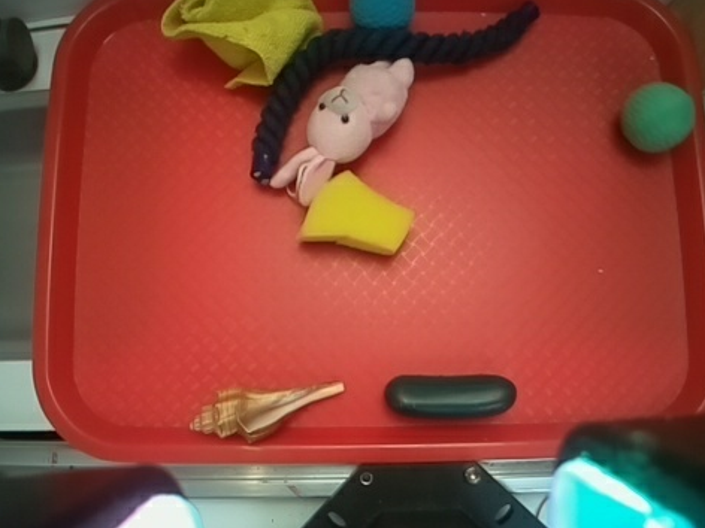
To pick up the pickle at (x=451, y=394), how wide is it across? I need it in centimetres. It's about 2.3 centimetres across.
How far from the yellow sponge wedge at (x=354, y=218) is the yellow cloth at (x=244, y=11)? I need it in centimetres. About 13.8 centimetres apart.
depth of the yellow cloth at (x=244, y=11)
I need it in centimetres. Approximately 27.5 centimetres.
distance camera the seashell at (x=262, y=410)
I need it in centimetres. 26.9 centimetres from the camera.
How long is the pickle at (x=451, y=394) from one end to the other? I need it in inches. My estimate is 2.8 inches.
